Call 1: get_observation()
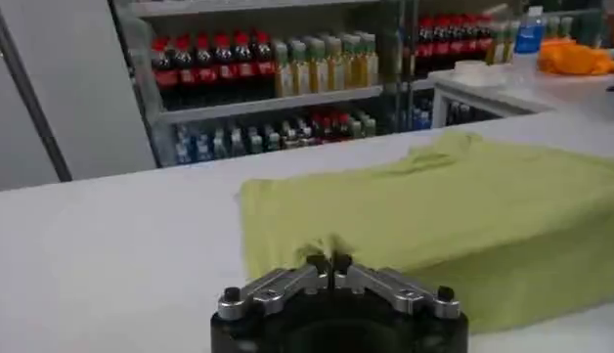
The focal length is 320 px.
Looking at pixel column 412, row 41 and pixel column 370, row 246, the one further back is pixel column 412, row 41.
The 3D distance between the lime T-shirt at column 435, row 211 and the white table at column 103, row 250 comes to 39.0 centimeters.
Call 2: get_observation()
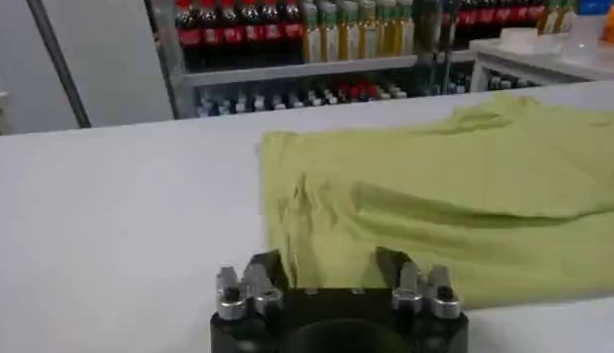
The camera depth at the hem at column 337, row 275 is 22.5 centimeters.
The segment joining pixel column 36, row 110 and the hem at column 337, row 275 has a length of 204.5 centimeters.
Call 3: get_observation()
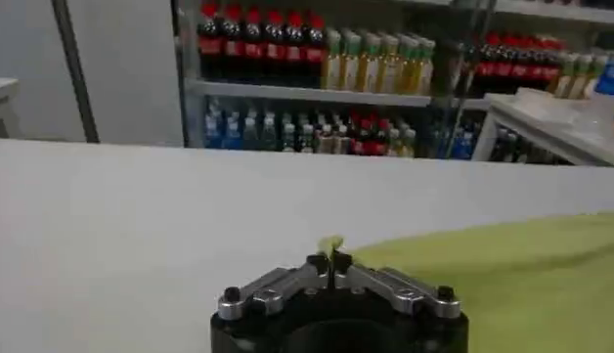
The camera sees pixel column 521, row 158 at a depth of 138.8 centimeters.
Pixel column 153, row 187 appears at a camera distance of 40.1 centimeters.
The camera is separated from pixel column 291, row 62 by 114.8 centimeters.
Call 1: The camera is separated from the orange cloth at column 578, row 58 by 99.1 centimeters.
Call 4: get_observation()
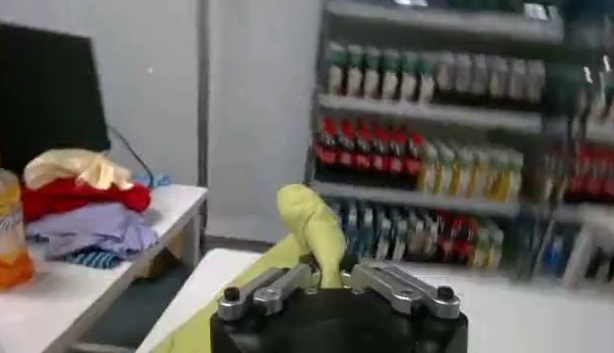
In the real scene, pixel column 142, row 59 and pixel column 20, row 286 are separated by 161.9 centimeters, point to point.
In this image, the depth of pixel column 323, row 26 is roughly 114.1 centimeters.
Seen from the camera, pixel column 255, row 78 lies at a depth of 181.2 centimeters.
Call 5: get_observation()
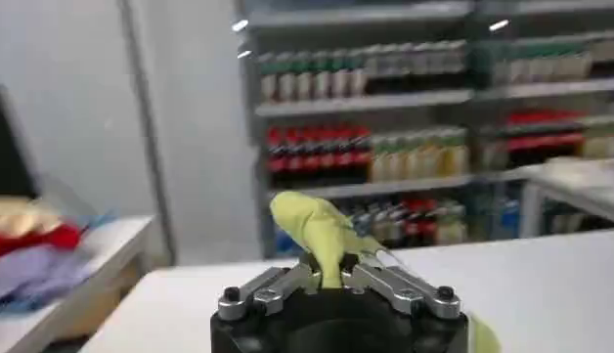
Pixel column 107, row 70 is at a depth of 175.6 centimeters.
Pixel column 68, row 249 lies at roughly 69.2 centimeters from the camera.
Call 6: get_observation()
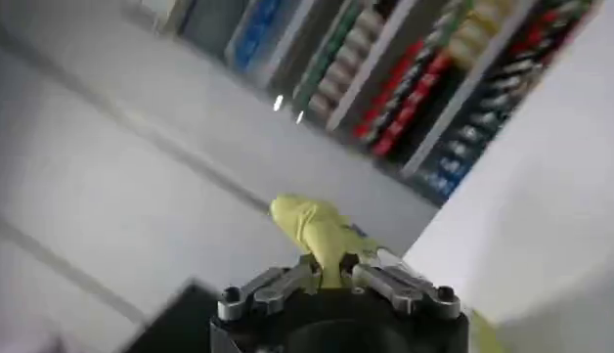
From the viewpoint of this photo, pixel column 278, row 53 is 131.7 centimeters away.
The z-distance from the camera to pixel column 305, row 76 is 132.2 centimeters.
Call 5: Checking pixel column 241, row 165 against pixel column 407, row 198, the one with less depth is pixel column 407, row 198.
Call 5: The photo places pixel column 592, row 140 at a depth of 142.4 centimeters.
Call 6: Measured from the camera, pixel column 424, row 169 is 149.7 centimeters away.
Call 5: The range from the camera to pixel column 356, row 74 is 131.1 centimeters.
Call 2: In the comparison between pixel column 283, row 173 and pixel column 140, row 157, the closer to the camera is pixel column 283, row 173.
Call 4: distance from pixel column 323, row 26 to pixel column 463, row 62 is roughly 57.9 centimeters
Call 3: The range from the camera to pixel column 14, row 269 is 27.1 centimeters.
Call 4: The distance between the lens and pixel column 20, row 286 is 52.0 centimeters.
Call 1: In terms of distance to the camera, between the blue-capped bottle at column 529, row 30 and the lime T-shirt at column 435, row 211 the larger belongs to the blue-capped bottle.
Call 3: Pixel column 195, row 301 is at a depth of 25.9 centimeters.
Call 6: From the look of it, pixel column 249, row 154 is 196.1 centimeters from the camera.
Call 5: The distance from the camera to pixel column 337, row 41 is 156.1 centimeters.
